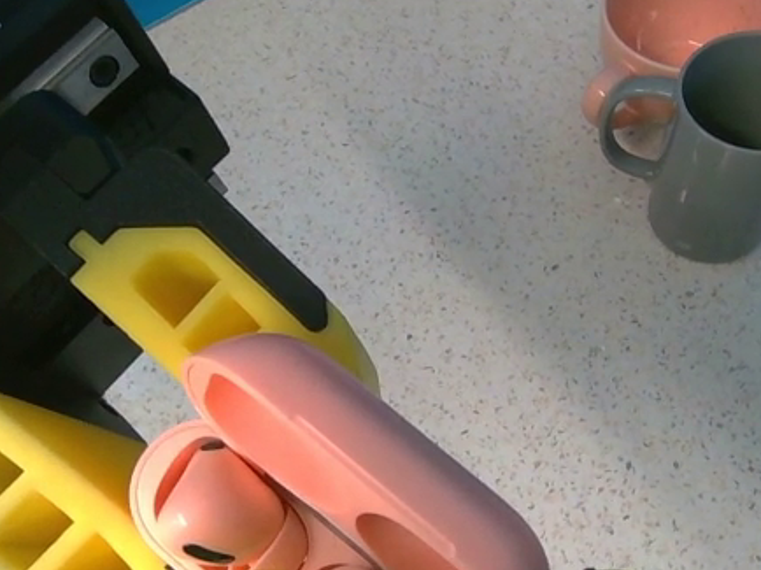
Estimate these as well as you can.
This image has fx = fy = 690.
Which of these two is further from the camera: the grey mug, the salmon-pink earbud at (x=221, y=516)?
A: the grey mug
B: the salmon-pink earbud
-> A
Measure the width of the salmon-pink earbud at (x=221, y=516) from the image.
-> 0.6 inches.
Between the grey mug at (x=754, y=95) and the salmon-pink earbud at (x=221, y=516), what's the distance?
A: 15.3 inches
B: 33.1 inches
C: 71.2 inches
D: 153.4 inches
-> A
